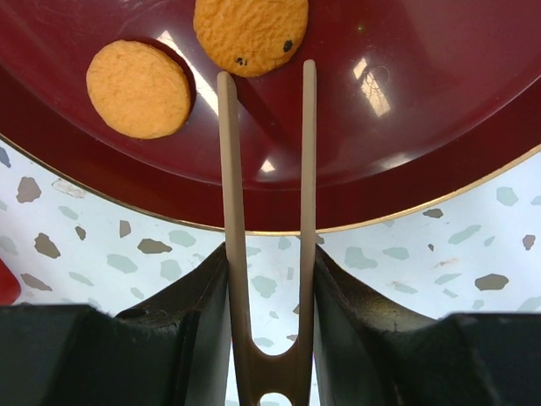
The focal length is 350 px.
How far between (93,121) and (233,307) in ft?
0.362

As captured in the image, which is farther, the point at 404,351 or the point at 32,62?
the point at 32,62

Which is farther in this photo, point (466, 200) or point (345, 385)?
point (466, 200)

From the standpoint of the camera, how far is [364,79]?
0.469ft

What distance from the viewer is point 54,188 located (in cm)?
18.9

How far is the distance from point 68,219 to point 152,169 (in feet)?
0.234

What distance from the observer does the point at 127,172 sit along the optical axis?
0.542 feet

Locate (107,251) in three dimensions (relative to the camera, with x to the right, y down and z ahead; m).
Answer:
(-0.100, 0.030, 0.211)

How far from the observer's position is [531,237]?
184mm

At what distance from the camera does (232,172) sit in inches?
4.85

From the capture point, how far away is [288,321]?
0.770ft

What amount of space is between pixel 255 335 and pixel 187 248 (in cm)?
8.8

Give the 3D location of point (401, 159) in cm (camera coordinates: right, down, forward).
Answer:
(6.1, -2.0, 16.0)

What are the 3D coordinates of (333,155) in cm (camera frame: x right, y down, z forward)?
(3.0, -2.2, 16.1)

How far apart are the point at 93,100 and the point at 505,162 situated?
17.2 cm

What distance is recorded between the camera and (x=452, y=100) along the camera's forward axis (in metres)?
0.145

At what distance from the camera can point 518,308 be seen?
21.3cm

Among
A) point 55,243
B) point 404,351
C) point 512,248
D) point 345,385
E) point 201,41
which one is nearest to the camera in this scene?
point 404,351

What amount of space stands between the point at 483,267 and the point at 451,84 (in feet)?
0.377

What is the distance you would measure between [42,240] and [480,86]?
24.7cm

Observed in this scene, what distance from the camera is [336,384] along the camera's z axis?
0.085 metres

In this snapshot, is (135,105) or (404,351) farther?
(135,105)

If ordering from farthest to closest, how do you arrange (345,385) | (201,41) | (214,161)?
(214,161)
(201,41)
(345,385)
